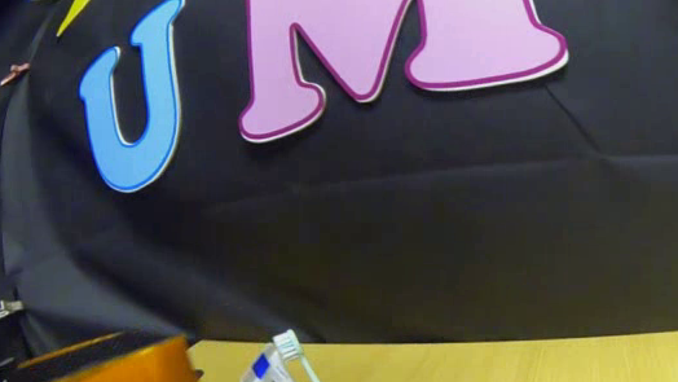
(1) Between the surface at column 418, row 267 and the surface at column 623, row 378, which is further from where the shot was taken?
Solution: the surface at column 418, row 267
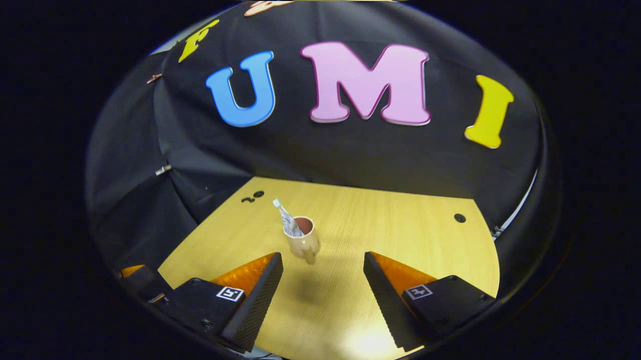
(2) Between the surface at column 379, row 67 and the surface at column 190, row 162, which is further from where the shot was taken?
Solution: the surface at column 190, row 162
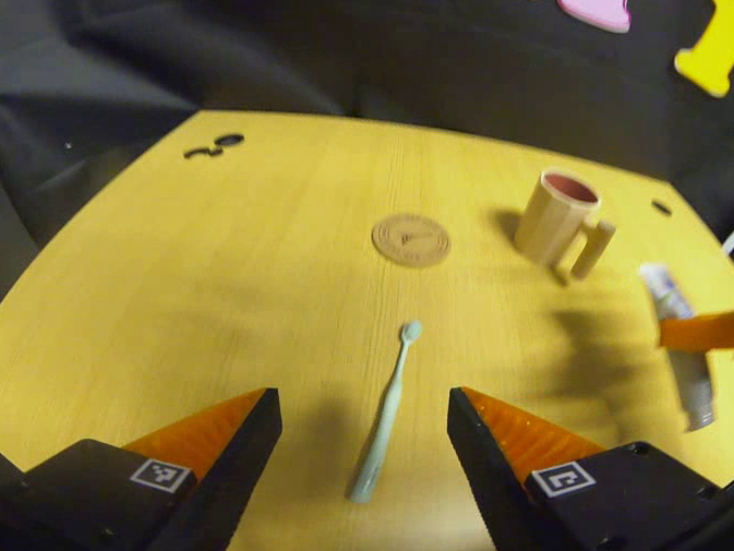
(3) Between the surface at column 141, row 216 and the surface at column 467, row 155, which is further from where the shot was taken?
Solution: the surface at column 467, row 155
